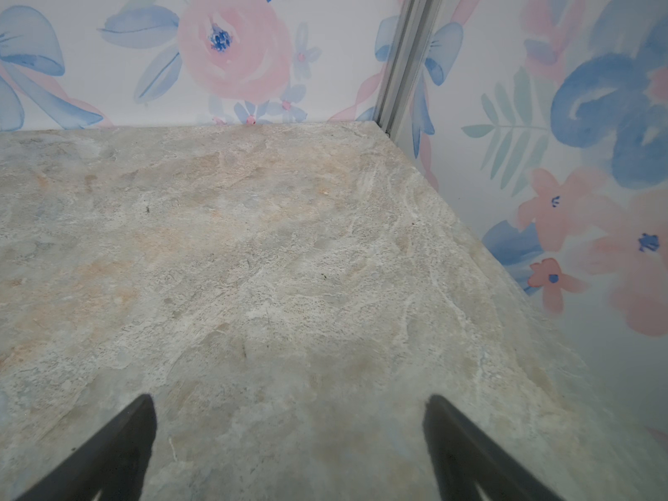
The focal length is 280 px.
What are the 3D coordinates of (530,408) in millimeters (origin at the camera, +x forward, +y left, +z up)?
(195, -119, -92)

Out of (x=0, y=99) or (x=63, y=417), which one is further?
(x=0, y=99)

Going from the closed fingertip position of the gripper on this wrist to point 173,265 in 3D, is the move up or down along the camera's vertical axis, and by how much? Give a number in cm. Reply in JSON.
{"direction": "up", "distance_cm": 3.9}

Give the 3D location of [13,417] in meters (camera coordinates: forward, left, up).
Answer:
(0.124, 0.172, -0.085)

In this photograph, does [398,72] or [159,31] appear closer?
[159,31]

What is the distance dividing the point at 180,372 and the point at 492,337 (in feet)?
0.711

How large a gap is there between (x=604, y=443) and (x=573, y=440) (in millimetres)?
19

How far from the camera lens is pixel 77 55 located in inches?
11.26

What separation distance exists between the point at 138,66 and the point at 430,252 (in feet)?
1.302

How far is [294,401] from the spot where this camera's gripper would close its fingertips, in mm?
79

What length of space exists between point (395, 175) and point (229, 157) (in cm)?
19.7

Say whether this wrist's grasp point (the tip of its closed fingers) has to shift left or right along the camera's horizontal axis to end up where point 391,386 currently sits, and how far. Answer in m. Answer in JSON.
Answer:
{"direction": "right", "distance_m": 0.051}

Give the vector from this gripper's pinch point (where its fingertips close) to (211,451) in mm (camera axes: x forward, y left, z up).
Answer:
(46, 48, -48)

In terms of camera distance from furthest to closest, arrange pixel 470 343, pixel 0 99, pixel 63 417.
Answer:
1. pixel 0 99
2. pixel 470 343
3. pixel 63 417

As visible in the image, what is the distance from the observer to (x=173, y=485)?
0.415ft

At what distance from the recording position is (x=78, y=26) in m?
0.273

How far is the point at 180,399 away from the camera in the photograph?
15.0 cm

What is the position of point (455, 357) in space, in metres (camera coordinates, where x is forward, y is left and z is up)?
(0.207, -0.080, -0.068)

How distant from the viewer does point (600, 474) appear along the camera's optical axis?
7.09 inches

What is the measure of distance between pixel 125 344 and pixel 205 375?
5.7 centimetres

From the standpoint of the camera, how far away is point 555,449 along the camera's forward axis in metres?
0.182

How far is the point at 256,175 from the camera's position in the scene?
0.989ft

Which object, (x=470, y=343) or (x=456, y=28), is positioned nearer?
(x=470, y=343)

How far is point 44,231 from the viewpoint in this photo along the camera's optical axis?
0.200m

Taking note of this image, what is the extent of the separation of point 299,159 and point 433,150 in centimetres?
19.6

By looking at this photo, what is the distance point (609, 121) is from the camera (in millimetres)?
250

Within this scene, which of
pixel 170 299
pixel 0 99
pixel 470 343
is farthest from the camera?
pixel 0 99
